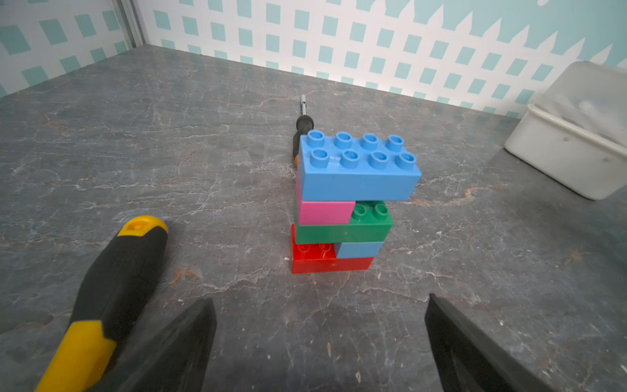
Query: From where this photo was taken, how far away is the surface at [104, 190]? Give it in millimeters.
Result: About 196 mm.
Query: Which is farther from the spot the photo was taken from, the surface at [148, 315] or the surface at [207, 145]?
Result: The surface at [207, 145].
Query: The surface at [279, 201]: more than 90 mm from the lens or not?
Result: Yes.
